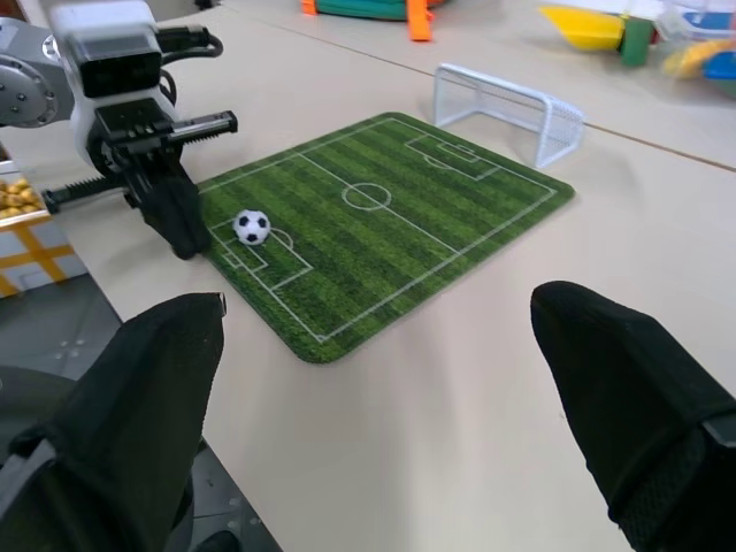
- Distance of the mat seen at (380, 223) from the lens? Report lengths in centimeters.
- 29.9 cm.
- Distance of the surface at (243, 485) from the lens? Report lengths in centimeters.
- 17.4 cm.
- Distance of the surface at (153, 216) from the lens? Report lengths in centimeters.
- 26.7 cm.
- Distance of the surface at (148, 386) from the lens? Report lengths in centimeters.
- 6.7 cm.
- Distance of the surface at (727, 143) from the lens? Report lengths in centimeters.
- 36.5 cm.
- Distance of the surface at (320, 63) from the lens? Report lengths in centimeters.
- 54.3 cm.
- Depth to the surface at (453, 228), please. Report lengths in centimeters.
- 29.2 cm.
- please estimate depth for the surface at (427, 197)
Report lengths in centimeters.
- 32.0 cm.
